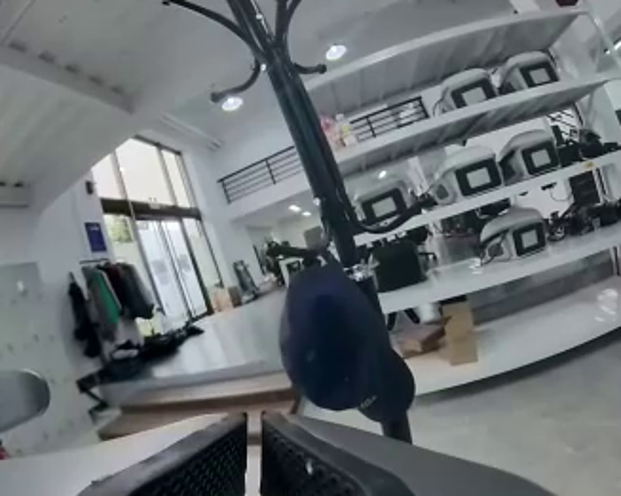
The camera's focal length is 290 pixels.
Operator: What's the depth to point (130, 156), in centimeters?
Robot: 472.1 centimeters
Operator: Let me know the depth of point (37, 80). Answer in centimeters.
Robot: 121.2 centimeters
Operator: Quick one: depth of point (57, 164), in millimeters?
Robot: 2309 millimeters
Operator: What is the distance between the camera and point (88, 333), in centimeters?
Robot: 254.5 centimeters
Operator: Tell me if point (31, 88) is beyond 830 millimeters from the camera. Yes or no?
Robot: yes
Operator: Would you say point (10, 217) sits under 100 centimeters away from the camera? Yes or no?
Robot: no
